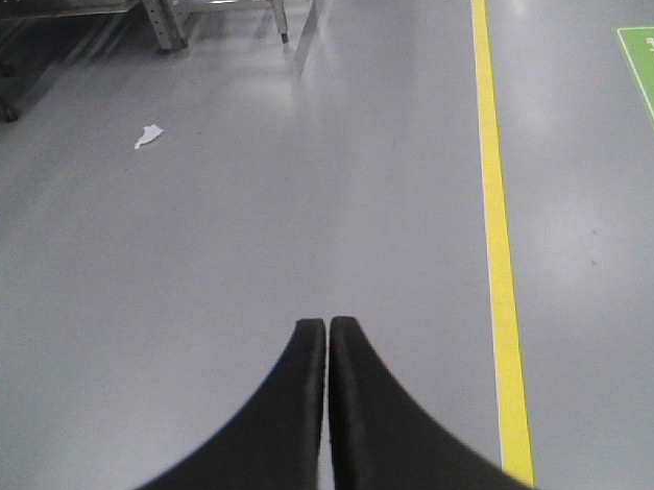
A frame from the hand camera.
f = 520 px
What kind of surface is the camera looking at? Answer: A smooth grey floor
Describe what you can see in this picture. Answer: A dark pointed gripper reaches in from the bottom over a grey floor with a long yellow line, a small white scrap, a green patch at the right edge and metal legs or framework at the top left.
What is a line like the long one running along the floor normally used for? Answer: Marking out lanes or areas
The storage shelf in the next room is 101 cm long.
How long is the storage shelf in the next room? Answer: 101 cm
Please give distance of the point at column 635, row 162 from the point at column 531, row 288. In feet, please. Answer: Approx. 2.0 ft.
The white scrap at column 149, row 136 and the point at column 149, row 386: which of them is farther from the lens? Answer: The white scrap at column 149, row 136.
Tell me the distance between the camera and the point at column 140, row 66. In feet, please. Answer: Approx. 7.5 ft.
